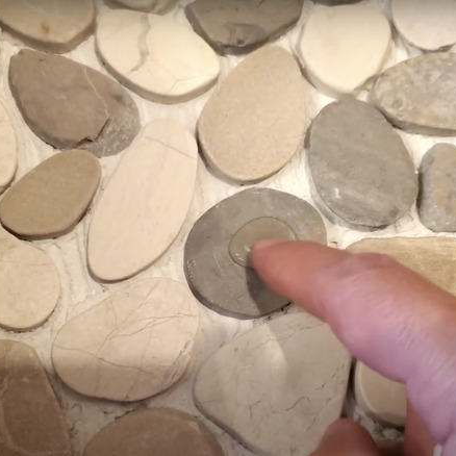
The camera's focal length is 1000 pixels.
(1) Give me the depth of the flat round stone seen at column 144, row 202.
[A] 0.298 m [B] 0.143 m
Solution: A
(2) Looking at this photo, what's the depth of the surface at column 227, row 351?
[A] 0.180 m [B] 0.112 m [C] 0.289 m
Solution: C
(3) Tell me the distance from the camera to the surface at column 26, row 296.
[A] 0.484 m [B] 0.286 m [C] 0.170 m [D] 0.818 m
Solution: B
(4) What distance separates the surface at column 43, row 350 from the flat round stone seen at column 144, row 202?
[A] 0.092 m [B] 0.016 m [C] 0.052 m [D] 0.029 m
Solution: C
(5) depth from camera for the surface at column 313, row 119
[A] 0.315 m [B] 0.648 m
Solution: A
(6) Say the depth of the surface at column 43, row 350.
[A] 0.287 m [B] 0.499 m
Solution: A
